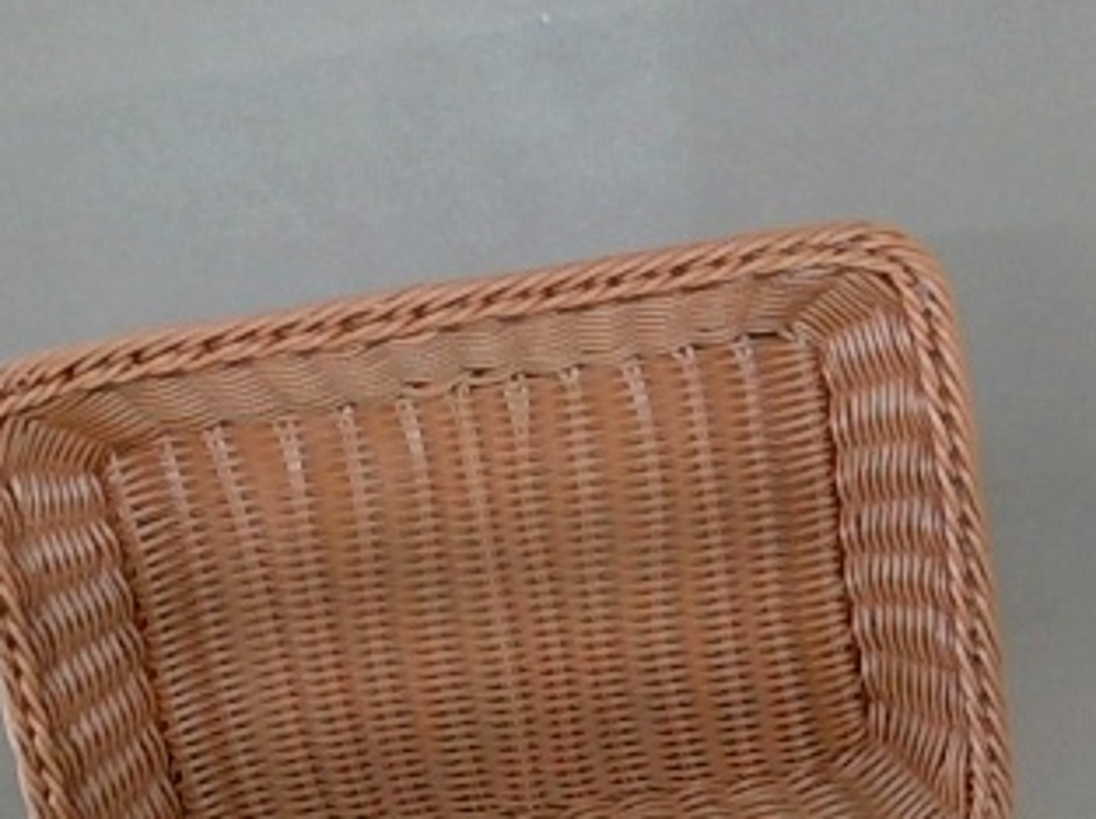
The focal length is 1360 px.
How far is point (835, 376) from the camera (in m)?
0.480
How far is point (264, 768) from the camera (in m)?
0.503
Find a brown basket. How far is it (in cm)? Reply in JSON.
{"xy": [516, 621], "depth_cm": 49.5}
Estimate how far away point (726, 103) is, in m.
0.471
